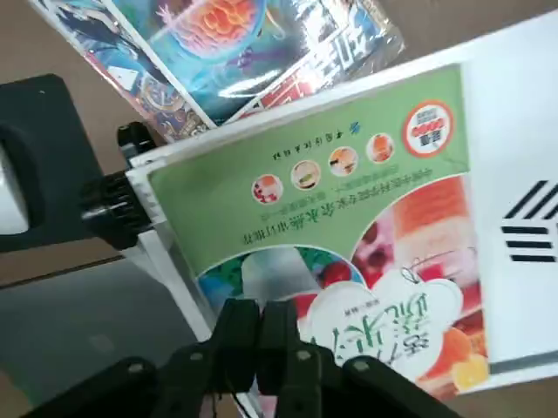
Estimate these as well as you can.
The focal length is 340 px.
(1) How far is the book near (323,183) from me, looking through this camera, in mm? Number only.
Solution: 192
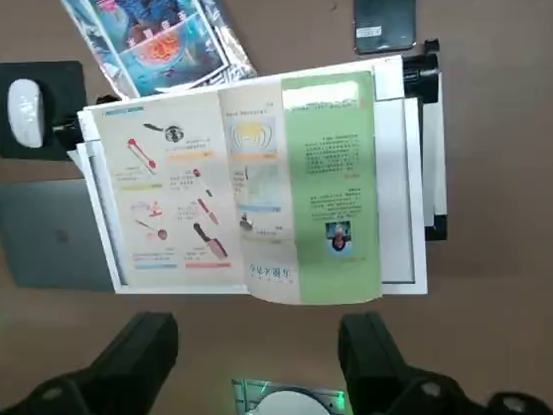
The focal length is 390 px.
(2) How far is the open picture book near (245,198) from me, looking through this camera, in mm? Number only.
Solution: 426
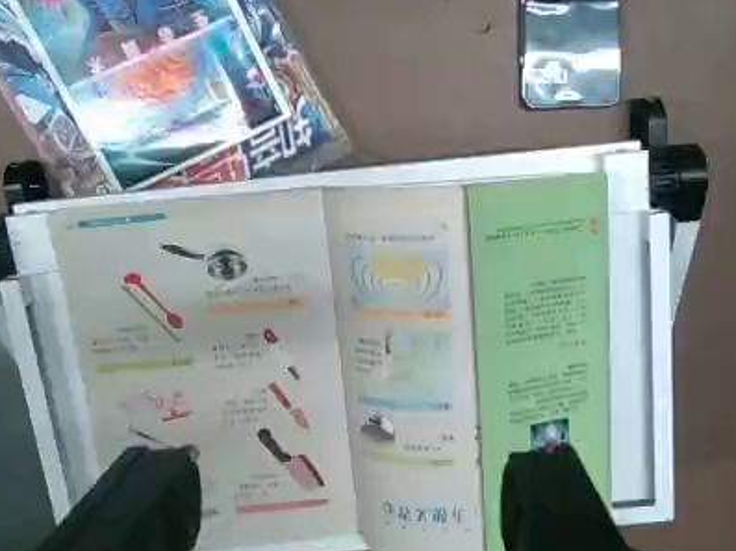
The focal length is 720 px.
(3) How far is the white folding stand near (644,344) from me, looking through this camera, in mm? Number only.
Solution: 462
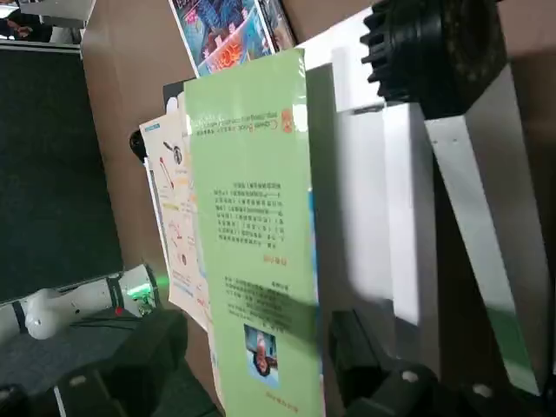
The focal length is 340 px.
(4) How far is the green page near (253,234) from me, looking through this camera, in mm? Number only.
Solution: 187
